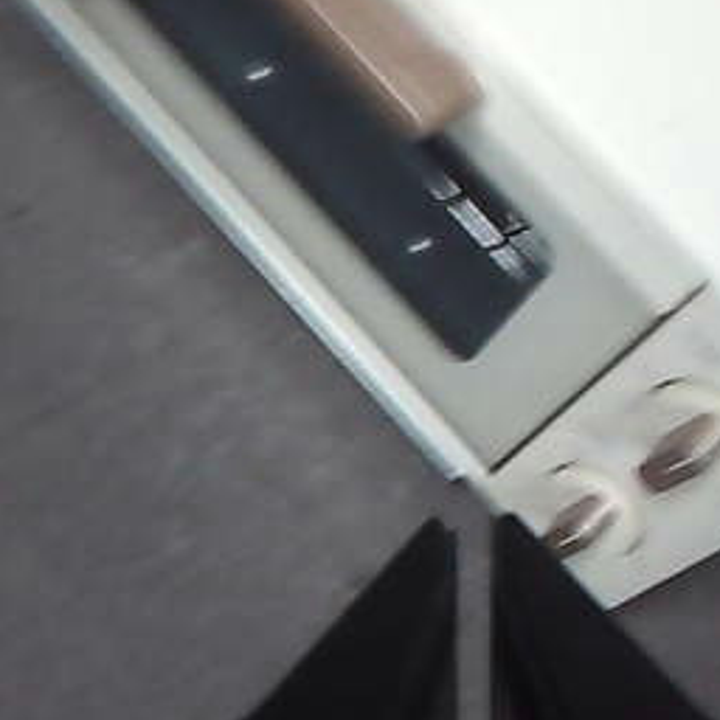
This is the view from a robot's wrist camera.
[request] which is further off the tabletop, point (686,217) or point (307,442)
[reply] point (686,217)
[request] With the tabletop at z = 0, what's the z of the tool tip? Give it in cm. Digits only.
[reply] 33.8
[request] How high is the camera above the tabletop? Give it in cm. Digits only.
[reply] 45.1
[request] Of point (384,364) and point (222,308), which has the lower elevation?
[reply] point (222,308)
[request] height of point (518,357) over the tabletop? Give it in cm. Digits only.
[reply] 10.2
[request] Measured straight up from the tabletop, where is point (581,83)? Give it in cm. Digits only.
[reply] 20.3
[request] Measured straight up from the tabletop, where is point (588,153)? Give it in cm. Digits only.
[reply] 20.0
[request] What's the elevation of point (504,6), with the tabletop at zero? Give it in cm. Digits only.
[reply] 20.3
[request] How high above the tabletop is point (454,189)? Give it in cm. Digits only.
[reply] 14.1
